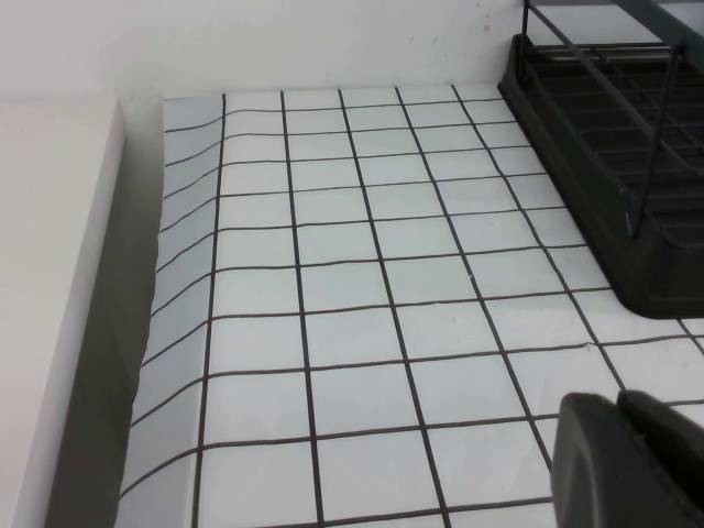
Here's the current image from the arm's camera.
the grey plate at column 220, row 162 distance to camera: Not found
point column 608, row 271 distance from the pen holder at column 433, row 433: Can't see any pen holder
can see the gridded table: 1
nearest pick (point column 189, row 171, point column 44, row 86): Point column 189, row 171
